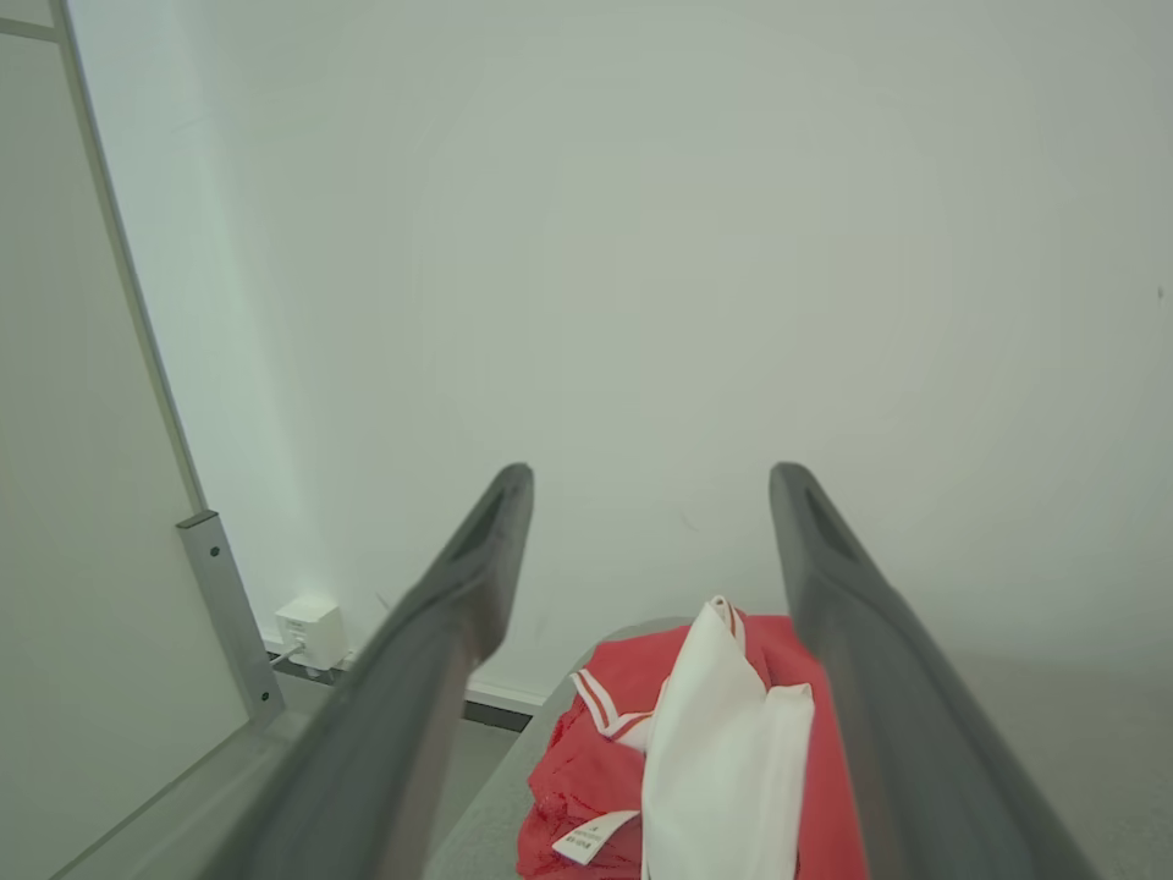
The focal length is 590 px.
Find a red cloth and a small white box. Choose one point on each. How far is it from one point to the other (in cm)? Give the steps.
Red cloth: pixel (588, 771), depth ≈ 30.4 cm
Small white box: pixel (312, 615), depth ≈ 91.8 cm
Difference in the image plane ≈ 50.1 cm
Depth difference = 91.8 − 30.4 = 61.4 cm
Distance = √(difference in the image plane² + depth difference²) = √(50.1² + 61.4²) = 79.2 cm
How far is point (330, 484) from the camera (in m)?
0.84
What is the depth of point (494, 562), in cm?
8.2
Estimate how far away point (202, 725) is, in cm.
74.2
